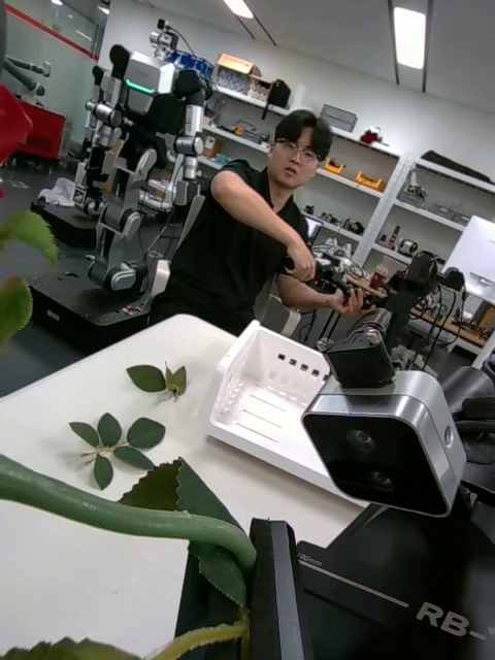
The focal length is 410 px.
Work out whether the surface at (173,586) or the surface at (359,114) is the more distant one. That's the surface at (359,114).
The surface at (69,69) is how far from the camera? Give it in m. 5.71 m or so.
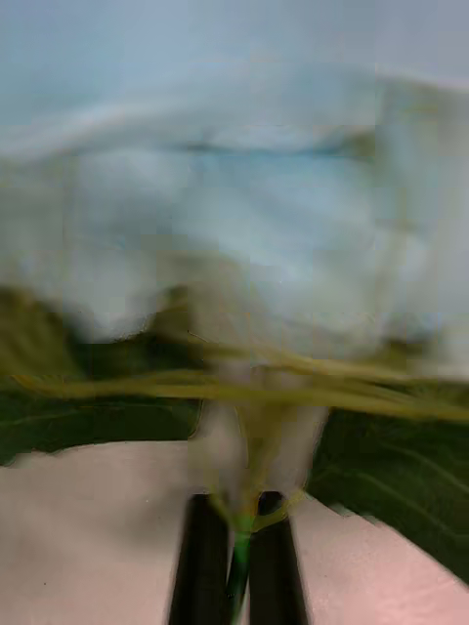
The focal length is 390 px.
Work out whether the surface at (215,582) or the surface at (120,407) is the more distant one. That's the surface at (120,407).
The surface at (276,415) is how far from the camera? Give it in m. 0.10 m or so.
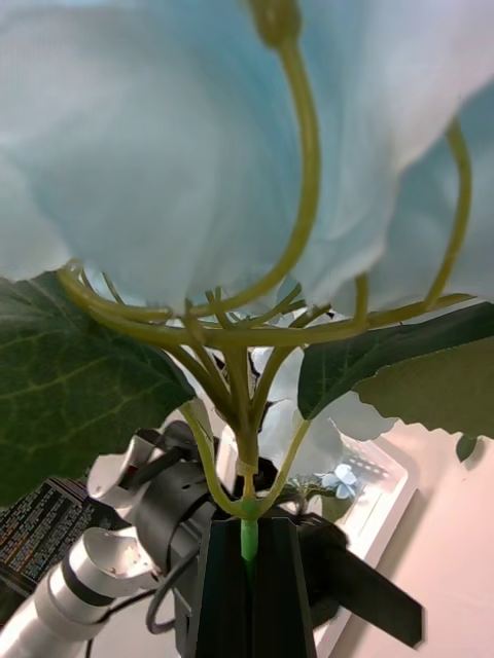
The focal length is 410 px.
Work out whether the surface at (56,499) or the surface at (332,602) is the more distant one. That's the surface at (56,499).
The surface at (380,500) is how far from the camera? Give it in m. 0.61 m or so.
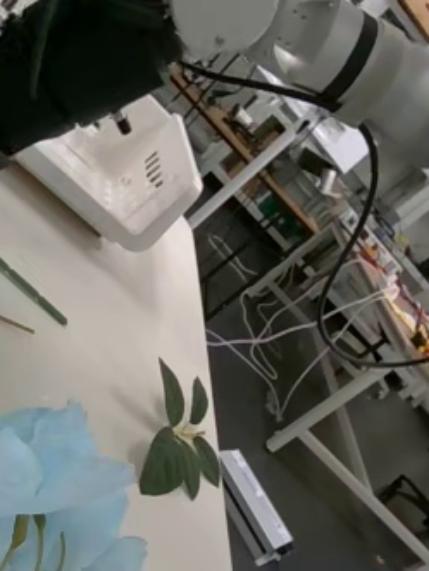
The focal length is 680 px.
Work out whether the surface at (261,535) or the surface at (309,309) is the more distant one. That's the surface at (309,309).
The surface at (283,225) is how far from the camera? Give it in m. 5.26 m or so.
